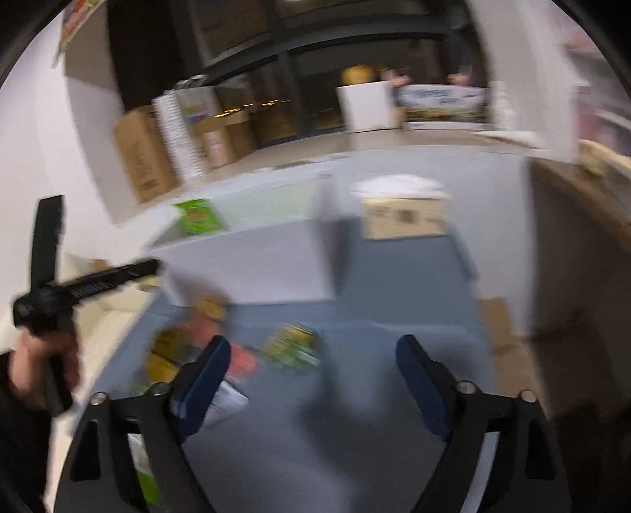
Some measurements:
Is it pixel 383,307 or pixel 505,173 that's closer to the camera?
(A) pixel 383,307 (B) pixel 505,173
=> (A) pixel 383,307
Is it pixel 375,202 or pixel 340,463 that's closer to the camera?
(A) pixel 340,463 (B) pixel 375,202
=> (A) pixel 340,463
Is it pixel 363,113 or pixel 477,164 that's closer to the camera?
(A) pixel 363,113 (B) pixel 477,164
=> (B) pixel 477,164
If I'm looking through this camera, how far away is pixel 428,263?
(A) 57.8 cm (B) 32.2 cm (C) 103.4 cm (D) 185.3 cm
=> (B) 32.2 cm
How far is pixel 383,307 to pixel 505,173?
(A) 196.6 cm (B) 94.3 cm (C) 45.2 cm
=> (C) 45.2 cm
